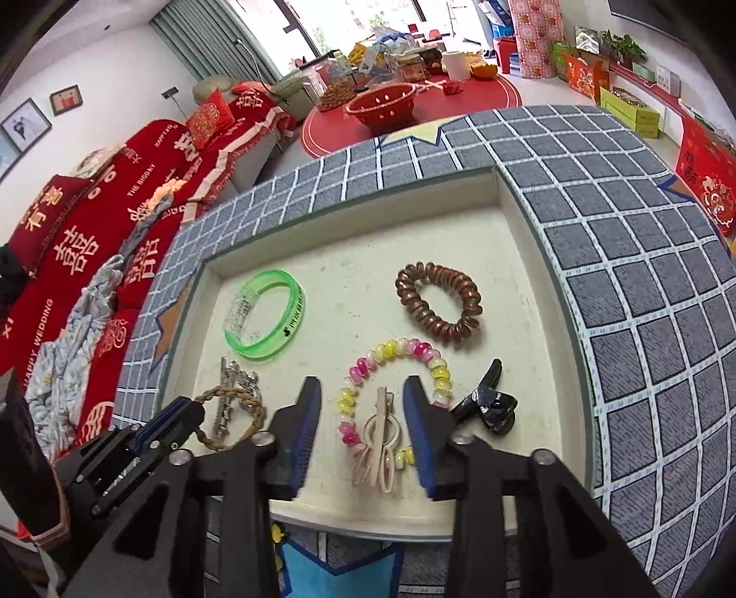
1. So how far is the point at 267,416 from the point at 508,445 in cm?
About 15.0 cm.
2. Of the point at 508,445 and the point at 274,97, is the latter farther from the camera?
Yes.
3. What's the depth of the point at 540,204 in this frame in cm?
About 17.1 cm.
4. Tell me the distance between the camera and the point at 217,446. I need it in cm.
About 17.6 cm.
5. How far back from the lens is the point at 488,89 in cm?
About 51.2 cm.
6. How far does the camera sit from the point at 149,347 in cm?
About 30.8 cm.
